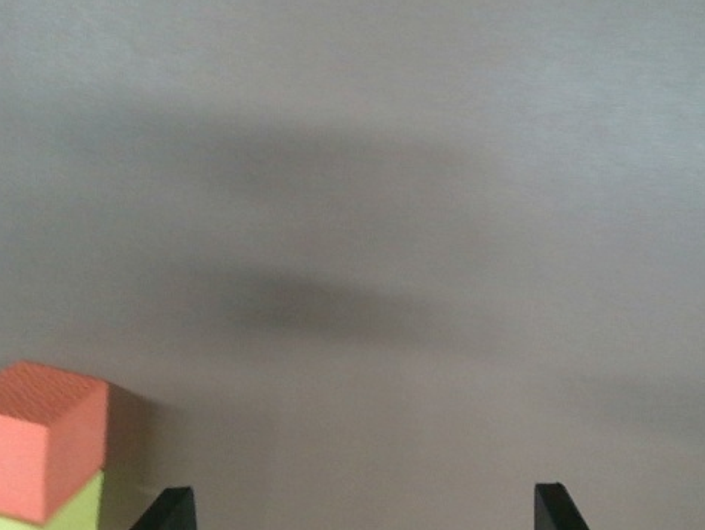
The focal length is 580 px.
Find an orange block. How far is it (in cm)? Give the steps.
Position in the image: (26, 432)
Edges: (3, 514), (40, 364)
Size in pixels = √((40 - 3)² + (514 - 364)²) = 154 px
Physical size ≈ 8.7 cm
Depth = focal length · physical size / size in pixels = 580 · 8.7 / 154 = 32.8 cm
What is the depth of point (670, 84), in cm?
29.1
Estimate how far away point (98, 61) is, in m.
0.313
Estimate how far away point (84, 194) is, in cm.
33.3
